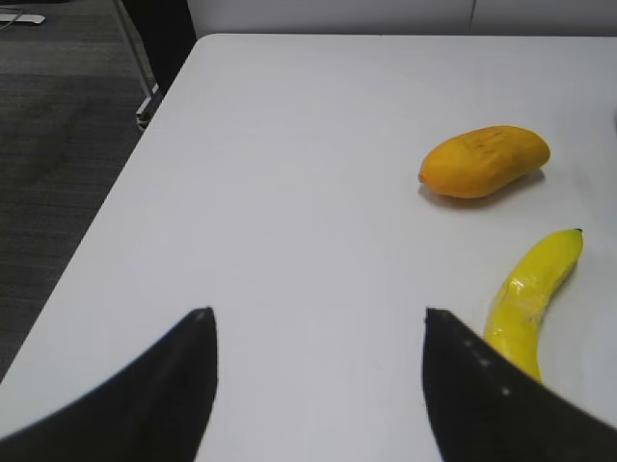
### Estimate the camera's range to the banana at pixel (532, 294).
A: 0.481 m
B: 0.325 m
B

### I want the depth gap: how far behind the spot at (475, 199) is the spot at (266, 114)?
A: 0.180 m
B: 0.333 m
C: 0.098 m
D: 0.614 m
C

### From where this photo was taken, how far away is the spot at (498, 245)?
A: 0.277 m
B: 0.411 m
C: 0.612 m
B

